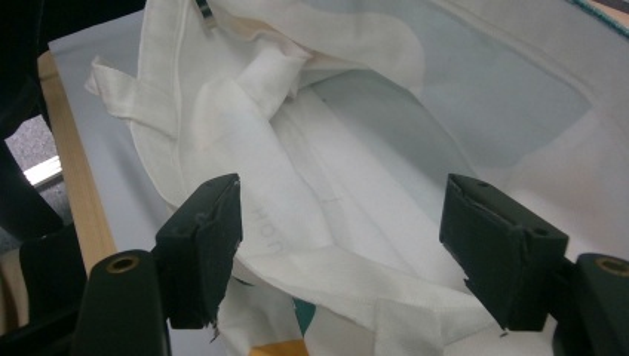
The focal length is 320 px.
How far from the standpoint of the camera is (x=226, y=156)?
218 mm

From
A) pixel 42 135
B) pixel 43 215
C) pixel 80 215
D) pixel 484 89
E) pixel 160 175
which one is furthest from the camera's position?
pixel 42 135

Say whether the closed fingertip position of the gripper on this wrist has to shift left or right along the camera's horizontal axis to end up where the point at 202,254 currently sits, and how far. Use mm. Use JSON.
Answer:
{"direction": "left", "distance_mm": 34}

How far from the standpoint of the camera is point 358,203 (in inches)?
9.36

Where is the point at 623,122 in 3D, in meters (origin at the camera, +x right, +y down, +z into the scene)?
(0.135, -0.024, 0.139)

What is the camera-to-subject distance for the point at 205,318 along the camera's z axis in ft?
0.240

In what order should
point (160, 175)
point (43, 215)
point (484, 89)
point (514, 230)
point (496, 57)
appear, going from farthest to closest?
point (43, 215)
point (484, 89)
point (496, 57)
point (160, 175)
point (514, 230)

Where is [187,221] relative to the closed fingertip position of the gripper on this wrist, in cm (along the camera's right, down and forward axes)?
(-3.8, 0.4, -3.7)

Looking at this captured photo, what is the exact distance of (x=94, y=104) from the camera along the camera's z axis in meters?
0.333

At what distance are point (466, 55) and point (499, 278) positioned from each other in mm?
166

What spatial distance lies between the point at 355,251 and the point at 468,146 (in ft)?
0.368

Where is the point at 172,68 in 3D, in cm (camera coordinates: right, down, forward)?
(-9.0, -6.9, 20.5)

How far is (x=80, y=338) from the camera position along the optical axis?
0.162ft

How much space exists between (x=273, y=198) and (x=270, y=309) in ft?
0.220

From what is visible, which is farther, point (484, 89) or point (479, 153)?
point (479, 153)

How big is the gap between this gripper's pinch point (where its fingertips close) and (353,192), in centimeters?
13.3

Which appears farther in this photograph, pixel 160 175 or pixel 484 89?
pixel 484 89

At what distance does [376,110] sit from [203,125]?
0.146 metres

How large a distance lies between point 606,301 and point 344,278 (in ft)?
0.308

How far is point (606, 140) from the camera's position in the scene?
15.2 cm

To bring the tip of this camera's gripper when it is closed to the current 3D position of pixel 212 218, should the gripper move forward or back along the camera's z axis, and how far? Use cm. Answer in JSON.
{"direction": "back", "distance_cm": 3.3}

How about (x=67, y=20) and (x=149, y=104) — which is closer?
(x=149, y=104)

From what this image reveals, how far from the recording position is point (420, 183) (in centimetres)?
24.2

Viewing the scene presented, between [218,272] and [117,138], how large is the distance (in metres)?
0.282

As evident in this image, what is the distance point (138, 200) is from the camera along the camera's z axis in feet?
0.867

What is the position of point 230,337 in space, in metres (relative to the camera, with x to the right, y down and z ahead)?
(-0.045, 0.086, 0.173)

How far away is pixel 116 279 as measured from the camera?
6.1 cm
